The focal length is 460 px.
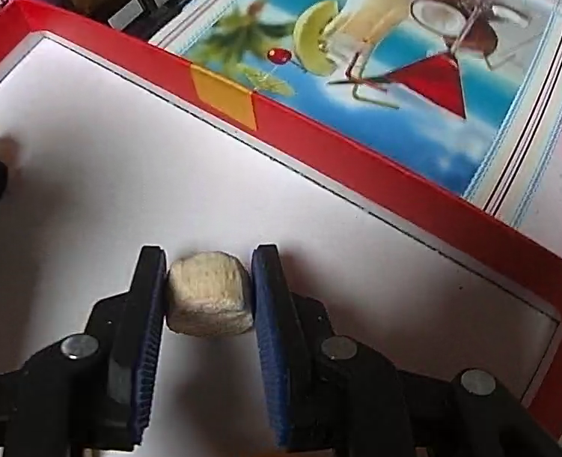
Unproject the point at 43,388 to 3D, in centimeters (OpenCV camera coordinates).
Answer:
(-3.5, 2.6, 6.2)

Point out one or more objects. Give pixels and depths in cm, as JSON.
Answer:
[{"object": "pale chunky fruit", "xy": [209, 306], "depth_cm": 10.7}]

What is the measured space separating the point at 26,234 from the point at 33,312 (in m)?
0.032

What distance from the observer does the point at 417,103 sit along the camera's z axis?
0.535 feet

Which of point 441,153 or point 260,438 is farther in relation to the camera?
point 441,153

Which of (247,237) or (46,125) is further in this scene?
(46,125)

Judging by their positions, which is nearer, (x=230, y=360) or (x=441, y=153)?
(x=230, y=360)

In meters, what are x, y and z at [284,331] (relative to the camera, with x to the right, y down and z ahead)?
(0.001, 0.019, 0.086)

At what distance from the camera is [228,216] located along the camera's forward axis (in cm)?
14.4

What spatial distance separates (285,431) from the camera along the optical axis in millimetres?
69

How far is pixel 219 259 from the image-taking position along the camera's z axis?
0.370 ft

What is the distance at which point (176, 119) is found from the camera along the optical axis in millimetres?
162

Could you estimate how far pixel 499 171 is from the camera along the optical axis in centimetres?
14.9

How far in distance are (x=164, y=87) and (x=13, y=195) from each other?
77 millimetres

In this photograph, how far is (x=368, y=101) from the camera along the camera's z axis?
0.165 meters

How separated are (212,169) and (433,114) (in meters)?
0.083

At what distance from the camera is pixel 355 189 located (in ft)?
0.431

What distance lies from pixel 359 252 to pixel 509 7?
0.449 ft
